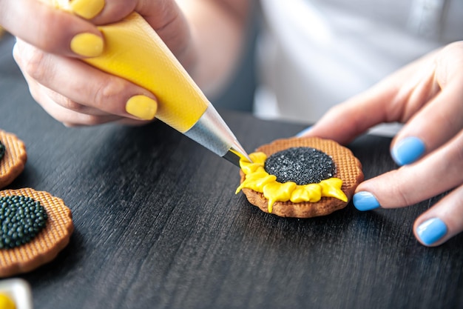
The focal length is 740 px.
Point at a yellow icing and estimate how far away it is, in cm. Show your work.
Pixel: (288, 187)
Edges: (242, 170), (347, 199)
Size in the image = sqrt((347 - 242)^2 + (199 - 170)^2) = 109 px
Actual size ≈ 5.3 cm
Depth = focal length * actual size / size in the image = 740 * 5.3 / 109 = 36.0 cm
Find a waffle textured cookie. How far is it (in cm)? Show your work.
Pixel: (325, 202)
Edges: (246, 196), (360, 165)
Size in the image = sqrt((360 - 246)^2 + (196 - 165)^2) = 118 px
Actual size ≈ 5.8 cm
Depth = focal length * actual size / size in the image = 740 * 5.8 / 118 = 36.4 cm
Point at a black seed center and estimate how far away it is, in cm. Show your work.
Pixel: (300, 165)
Edges: (265, 164), (335, 167)
Size in the image = sqrt((335 - 265)^2 + (167 - 164)^2) = 70 px
Actual size ≈ 3.5 cm
Depth = focal length * actual size / size in the image = 740 * 3.5 / 70 = 37.0 cm
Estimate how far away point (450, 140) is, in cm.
33.5
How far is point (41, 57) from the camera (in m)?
0.360
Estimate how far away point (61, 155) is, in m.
0.412
